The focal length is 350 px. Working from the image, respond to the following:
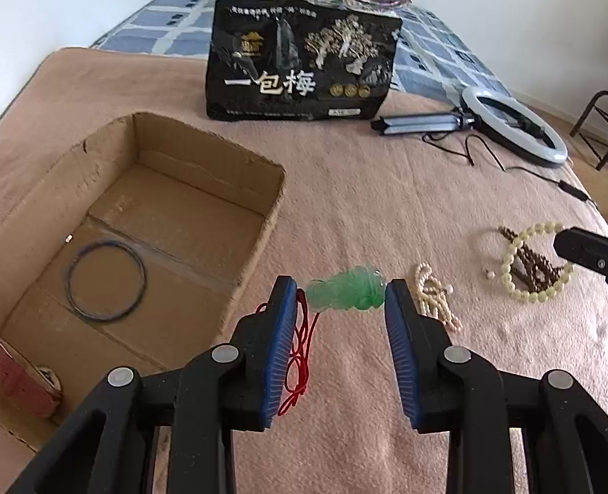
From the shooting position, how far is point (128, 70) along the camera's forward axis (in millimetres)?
418

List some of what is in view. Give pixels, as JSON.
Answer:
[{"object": "cardboard box", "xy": [246, 261]}, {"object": "hoop", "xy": [108, 279]}]

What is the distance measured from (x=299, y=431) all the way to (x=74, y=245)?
0.226 meters

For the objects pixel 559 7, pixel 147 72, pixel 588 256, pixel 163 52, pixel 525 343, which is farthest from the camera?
pixel 559 7

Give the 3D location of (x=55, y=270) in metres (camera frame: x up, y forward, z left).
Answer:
(-0.027, 0.233, 0.203)

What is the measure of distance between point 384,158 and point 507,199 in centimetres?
18.6

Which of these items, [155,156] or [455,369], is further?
[155,156]

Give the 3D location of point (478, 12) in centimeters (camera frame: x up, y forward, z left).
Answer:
(111.4, 125.5, -83.3)

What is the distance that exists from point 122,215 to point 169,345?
0.123m

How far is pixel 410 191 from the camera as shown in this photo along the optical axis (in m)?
0.387

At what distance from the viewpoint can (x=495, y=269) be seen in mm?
336

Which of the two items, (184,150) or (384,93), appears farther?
(384,93)

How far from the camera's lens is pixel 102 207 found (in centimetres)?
27.5

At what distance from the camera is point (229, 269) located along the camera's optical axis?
273mm

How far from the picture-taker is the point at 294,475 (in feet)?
0.639

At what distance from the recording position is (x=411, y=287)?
30.5 centimetres

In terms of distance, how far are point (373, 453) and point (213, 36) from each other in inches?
16.08

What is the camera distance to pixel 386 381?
0.246m
